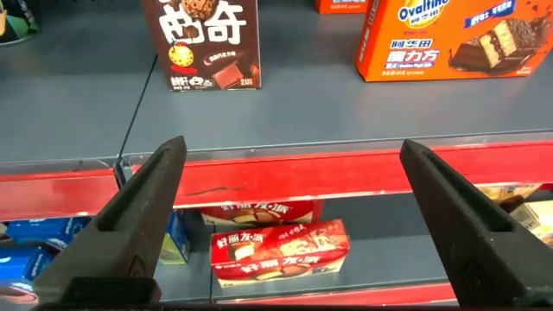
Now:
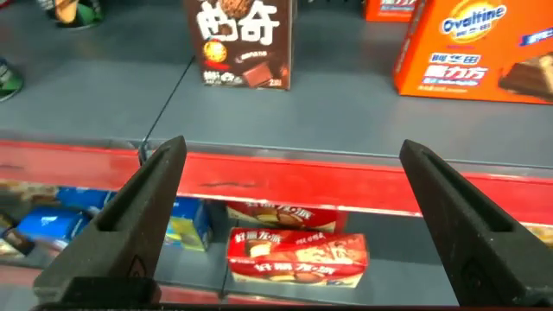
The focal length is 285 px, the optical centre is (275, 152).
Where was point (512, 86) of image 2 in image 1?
[461, 65]
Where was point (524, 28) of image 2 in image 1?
[466, 12]
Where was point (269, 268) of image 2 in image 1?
[255, 268]
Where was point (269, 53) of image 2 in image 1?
[238, 53]
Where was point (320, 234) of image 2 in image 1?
[301, 226]
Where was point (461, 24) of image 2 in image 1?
[414, 11]
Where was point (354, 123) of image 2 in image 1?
[329, 113]
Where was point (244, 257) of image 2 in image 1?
[229, 262]
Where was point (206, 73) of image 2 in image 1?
[173, 79]
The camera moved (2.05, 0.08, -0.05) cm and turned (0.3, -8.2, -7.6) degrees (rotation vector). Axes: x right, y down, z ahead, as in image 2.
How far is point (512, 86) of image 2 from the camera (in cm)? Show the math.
In image 1: (461, 65)
Lens distortion: small
Without the rotation = (461, 65) rotated by (-0.3, 8.2, 7.6) degrees = (537, 88)
Disparity in x = 537 - 512 = 25 px
Pixels from centre = 537 - 275 = 262 px
Depth = (focal length × move right - pixels from centre × move ahead) / disparity = (285 × 2.05 - 262 × (-0.05)) / 25 = (584.25 - (-13.1)) / 25 = 597.35 / 25 = 23.9 cm
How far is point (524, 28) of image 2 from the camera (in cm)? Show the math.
In image 1: (466, 12)
Lens distortion: small
Without the rotation = (466, 12) rotated by (-0.3, 8.2, 7.6) degrees = (551, 29)
Disparity in x = 551 - 524 = 27 px
Pixels from centre = 551 - 275 = 276 px
Depth = (focal length × move right - pixels from centre × move ahead) / disparity = (285 × 2.05 - 276 × (-0.05)) / 27 = (584.25 - (-13.8)) / 27 = 598.05 / 27 = 22.1 cm
